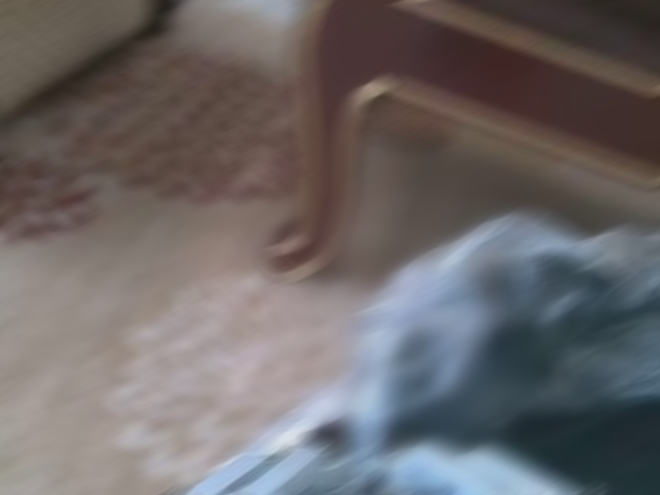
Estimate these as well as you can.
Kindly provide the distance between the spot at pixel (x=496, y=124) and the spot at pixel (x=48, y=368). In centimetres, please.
56.0 centimetres
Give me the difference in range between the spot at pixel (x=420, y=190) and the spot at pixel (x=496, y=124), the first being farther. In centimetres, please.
48.7 centimetres
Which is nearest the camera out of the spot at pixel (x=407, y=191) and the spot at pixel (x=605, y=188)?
the spot at pixel (x=407, y=191)
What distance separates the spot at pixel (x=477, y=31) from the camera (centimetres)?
66.4 centimetres
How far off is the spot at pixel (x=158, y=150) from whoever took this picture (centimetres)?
105.8 centimetres
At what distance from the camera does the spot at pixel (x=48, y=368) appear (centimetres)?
66.2 centimetres
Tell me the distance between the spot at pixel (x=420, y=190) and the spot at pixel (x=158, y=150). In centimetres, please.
48.3 centimetres
